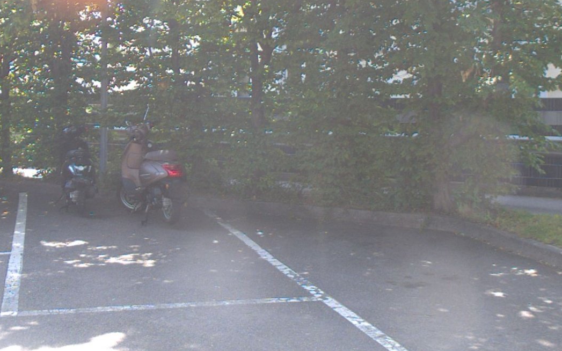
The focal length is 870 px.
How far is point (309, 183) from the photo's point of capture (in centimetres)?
1197

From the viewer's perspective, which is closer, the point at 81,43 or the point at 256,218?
the point at 256,218

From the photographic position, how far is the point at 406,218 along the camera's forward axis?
1046 cm

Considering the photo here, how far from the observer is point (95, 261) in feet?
27.0

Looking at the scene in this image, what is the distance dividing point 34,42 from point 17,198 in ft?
7.65

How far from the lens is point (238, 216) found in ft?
36.2

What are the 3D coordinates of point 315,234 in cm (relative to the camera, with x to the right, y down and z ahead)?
(38, 62, 978)

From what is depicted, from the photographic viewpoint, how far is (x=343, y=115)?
1091 centimetres

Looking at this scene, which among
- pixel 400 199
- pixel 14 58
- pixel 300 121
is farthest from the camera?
pixel 14 58

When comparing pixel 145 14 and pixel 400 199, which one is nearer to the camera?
pixel 400 199

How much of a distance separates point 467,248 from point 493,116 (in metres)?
1.48

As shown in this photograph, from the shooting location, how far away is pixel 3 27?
42.2ft

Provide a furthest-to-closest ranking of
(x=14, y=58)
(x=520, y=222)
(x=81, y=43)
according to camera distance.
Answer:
1. (x=81, y=43)
2. (x=14, y=58)
3. (x=520, y=222)

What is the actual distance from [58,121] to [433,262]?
7097mm

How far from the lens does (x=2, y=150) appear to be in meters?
14.2

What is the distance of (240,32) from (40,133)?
3.87m

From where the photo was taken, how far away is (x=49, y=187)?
43.8 feet

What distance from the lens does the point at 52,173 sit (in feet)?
45.4

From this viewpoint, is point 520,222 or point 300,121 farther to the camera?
point 300,121

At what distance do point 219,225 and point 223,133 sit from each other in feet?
7.61

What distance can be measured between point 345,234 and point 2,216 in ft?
14.4

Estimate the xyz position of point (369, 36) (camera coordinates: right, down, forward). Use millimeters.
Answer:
(1073, -1607, 10562)

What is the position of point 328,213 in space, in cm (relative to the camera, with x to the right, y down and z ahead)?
(58, 45, 1092)
